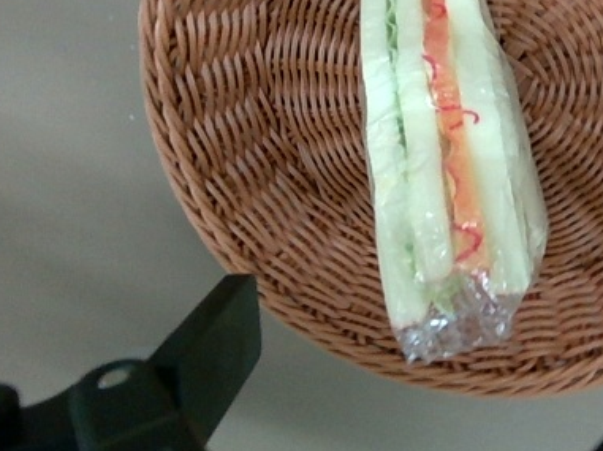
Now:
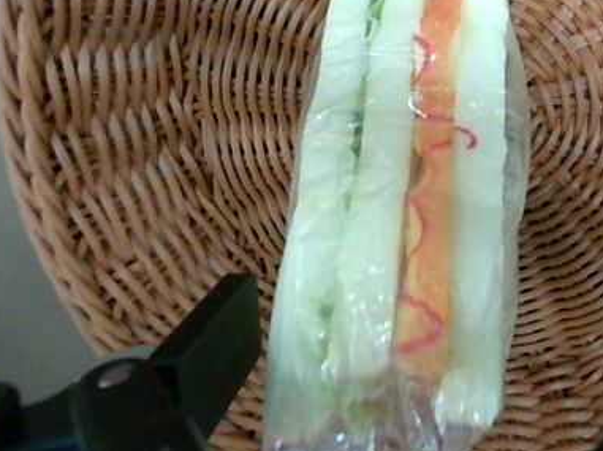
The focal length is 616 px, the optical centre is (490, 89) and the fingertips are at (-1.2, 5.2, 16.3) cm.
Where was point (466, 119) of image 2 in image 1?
[468, 104]
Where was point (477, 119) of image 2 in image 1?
[476, 102]
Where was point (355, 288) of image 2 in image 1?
[420, 227]
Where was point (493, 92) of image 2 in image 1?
[482, 81]
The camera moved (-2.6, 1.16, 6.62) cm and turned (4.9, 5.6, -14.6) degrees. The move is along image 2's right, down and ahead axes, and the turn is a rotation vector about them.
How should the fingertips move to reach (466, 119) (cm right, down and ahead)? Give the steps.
Same point in image 1: (468, 104)
Lens distortion: small
Corrected for the turn = (468, 104) rotated by (-4.9, -5.6, 14.6) degrees = (398, 143)
Shift in x = 398 - 466 = -68 px
Pixels from centre = 398 - 490 = -92 px
Depth = (focal length · move right - pixels from centre · move ahead) / shift = (616 · (-2.6) - (-92) · 6.62) / (-68) = (-1601.6 - (-609.04)) / (-68) = -992.56 / (-68) = 14.6 cm
Right of the camera = (x - centre x) · depth / focal length = (466 - 490) · 14.6 / 616 = -0.6 cm
Down from the camera = (y - centre y) · depth / focal length = (119 - 89) · 14.6 / 616 = 0.7 cm
From the fingertips = (right, down, depth) - fingertips = (-0.6, 0.7, 14.6) - (-1.2, 5.2, 16.3) = (0.6, -4.5, -1.7) cm
Between the fingers? no
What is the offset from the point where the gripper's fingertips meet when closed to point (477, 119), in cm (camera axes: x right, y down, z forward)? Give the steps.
Same point in image 1: (476, 102)
Lens distortion: small
Corrected for the turn = (476, 102) rotated by (-4.9, -5.6, 14.6) degrees = (406, 143)
Shift in x = 406 - 477 = -71 px
Pixels from centre = 406 - 490 = -84 px
Depth = (focal length · move right - pixels from centre · move ahead) / shift = (616 · (-2.6) - (-84) · 6.62) / (-71) = (-1601.6 - (-556.08)) / (-71) = -1045.52 / (-71) = 14.7 cm
Right of the camera = (x - centre x) · depth / focal length = (477 - 490) · 14.7 / 616 = -0.3 cm
Down from the camera = (y - centre y) · depth / focal length = (119 - 89) · 14.7 / 616 = 0.7 cm
From the fingertips = (right, down, depth) - fingertips = (-0.3, 0.7, 14.7) - (-1.2, 5.2, 16.3) = (0.9, -4.5, -1.6) cm
Between the fingers? no
